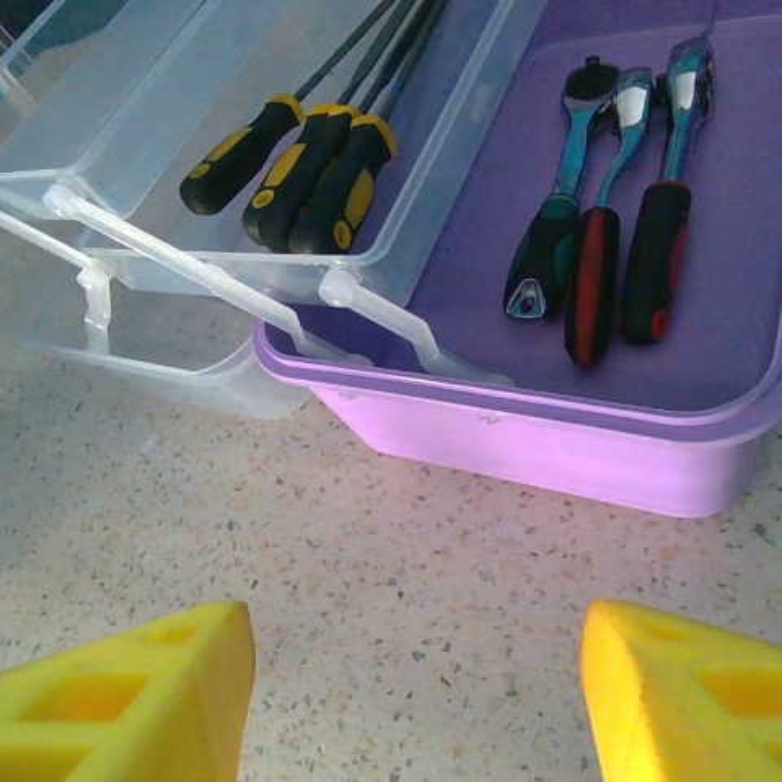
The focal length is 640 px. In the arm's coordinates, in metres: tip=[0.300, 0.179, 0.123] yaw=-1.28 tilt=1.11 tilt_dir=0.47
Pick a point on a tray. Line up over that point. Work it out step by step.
Tray: pixel (129, 147)
Where the gripper would land: (554, 737)
Error right in the picture: about -0.084 m
Error up in the picture: about 0.145 m
Picture right, in the arm's axes = (cos(yaw), sin(yaw)) = (cos(-1.28), sin(-1.28)) = (0.287, -0.958)
Picture up, in the arm's axes = (-sin(yaw), cos(yaw)) = (0.958, 0.287)
Move = error right * picture right + error up * picture up = -0.084 * (0.287, -0.958) + 0.145 * (0.958, 0.287) = (0.115, 0.122) m
Target = tip + move = (0.300, 0.179) + (0.115, 0.122) = (0.415, 0.301) m
Length of the move = sqrt(0.115^2 + 0.122^2) = 0.168 m
Lined up before the move (within 0.02 m)? 0.168 >= 0.02, so no
